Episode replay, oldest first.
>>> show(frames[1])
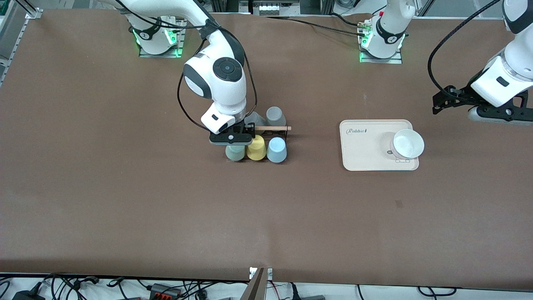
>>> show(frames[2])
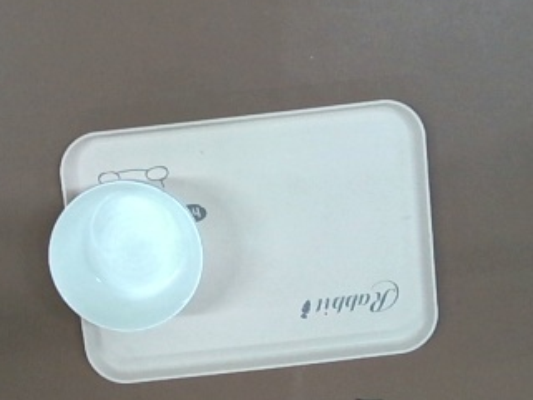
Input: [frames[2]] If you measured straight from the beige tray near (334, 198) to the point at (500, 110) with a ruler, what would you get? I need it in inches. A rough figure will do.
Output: 6
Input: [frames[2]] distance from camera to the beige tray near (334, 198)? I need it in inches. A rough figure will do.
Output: 22
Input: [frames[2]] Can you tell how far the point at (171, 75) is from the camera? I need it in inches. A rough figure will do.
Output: 21
